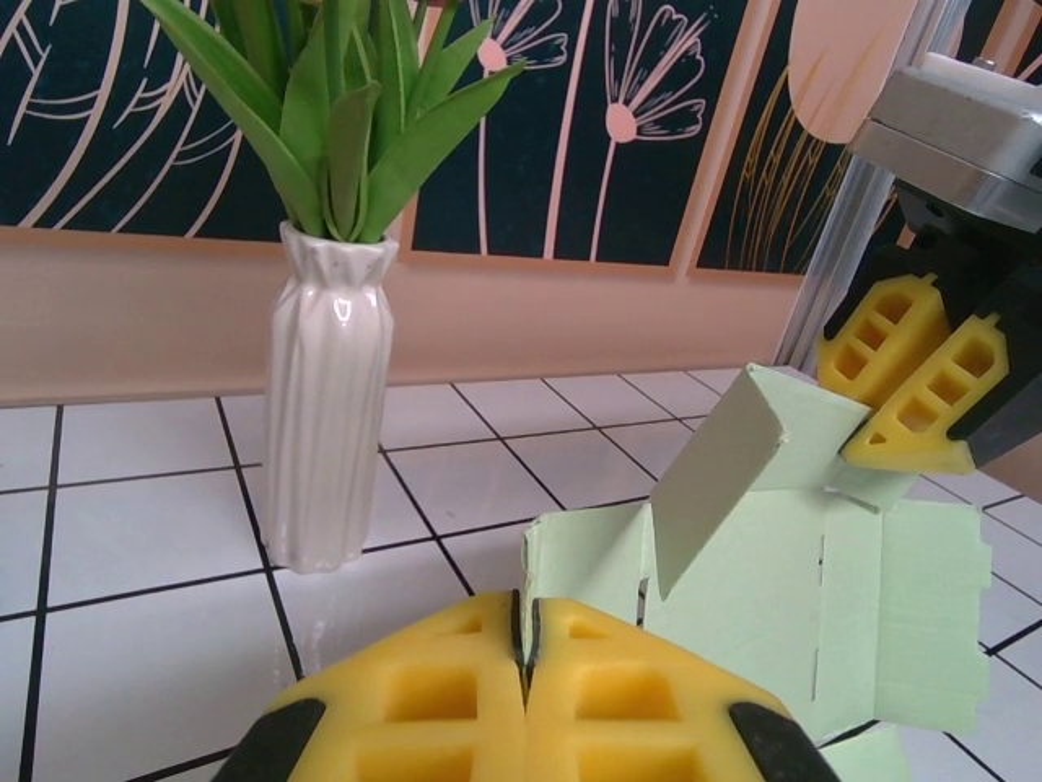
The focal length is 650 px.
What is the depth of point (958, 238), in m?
0.205
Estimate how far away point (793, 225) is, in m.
0.795
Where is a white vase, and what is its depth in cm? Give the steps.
Location: (331, 321)
Edge pixels: (267, 395), (381, 407)
Span in pixels = √((381 − 267)² + (407 − 395)²) = 115 px
Actual span ≈ 5.4 cm
Depth = focal length × actual span / span in pixels = 650 × 5.4 / 115 = 30.5 cm
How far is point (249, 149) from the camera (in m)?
0.465
